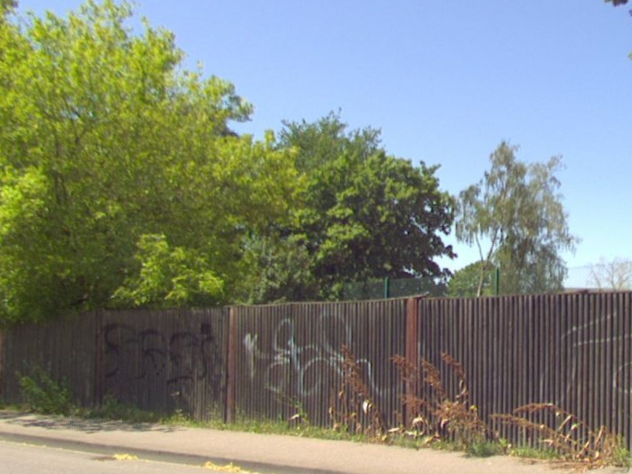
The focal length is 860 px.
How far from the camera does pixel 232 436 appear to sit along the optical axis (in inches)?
541

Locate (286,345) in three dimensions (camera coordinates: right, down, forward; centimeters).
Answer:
(-46, 172, 1409)

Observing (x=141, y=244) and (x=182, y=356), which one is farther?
(x=141, y=244)

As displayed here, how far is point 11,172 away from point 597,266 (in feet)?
35.3

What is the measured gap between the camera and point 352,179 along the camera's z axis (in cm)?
6651

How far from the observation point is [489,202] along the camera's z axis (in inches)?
3099

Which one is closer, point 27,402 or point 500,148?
point 27,402

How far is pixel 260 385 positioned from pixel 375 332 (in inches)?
104

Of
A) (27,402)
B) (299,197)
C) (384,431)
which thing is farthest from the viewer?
(299,197)

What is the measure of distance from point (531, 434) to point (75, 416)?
33.4 feet

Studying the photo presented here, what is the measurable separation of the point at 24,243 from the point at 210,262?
408 centimetres

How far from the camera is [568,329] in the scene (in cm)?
1051

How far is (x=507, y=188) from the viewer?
7806 centimetres

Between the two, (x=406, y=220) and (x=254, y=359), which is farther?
(x=406, y=220)

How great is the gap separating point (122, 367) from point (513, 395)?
8870 millimetres

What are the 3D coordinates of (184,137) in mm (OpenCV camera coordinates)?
(-2554, -1894, 18050)

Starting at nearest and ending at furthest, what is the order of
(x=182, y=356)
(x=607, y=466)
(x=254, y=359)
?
(x=607, y=466)
(x=254, y=359)
(x=182, y=356)

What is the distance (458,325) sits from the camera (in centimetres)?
1172

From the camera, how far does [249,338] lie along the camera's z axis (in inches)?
581

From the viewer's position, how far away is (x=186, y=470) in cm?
1121

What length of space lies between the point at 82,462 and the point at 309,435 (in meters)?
3.23

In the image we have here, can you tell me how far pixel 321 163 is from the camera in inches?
2675

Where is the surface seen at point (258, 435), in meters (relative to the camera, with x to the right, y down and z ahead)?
(-0.89, 3.09, 13.78)
